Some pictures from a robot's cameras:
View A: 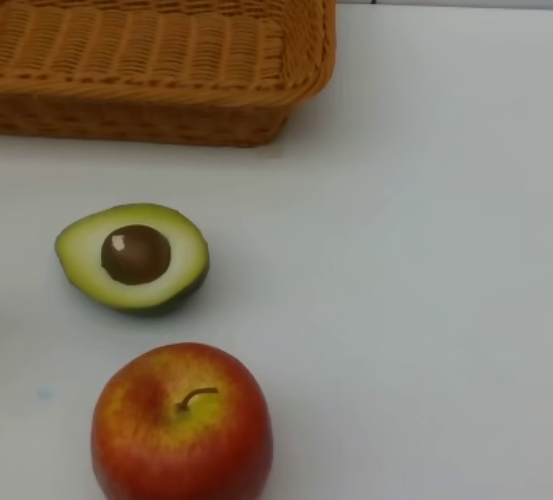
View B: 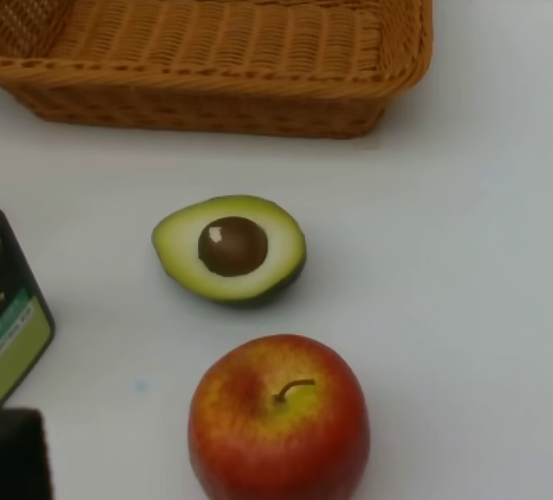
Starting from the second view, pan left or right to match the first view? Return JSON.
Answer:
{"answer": "right"}
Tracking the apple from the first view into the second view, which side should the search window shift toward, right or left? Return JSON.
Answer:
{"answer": "right"}
